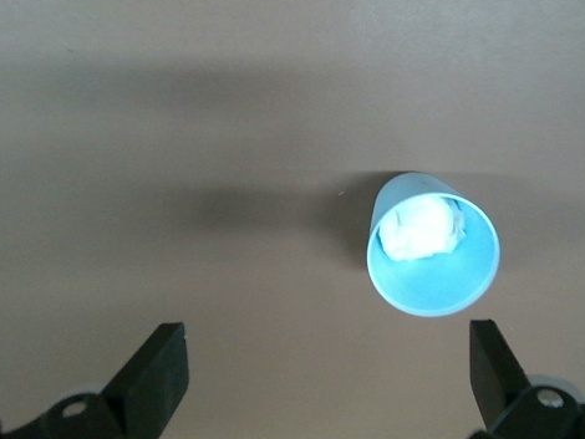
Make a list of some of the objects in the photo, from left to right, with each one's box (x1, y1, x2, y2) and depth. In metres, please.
- light blue cup: [367, 173, 500, 317], 0.309 m
- white crumpled tissue: [378, 195, 466, 261], 0.324 m

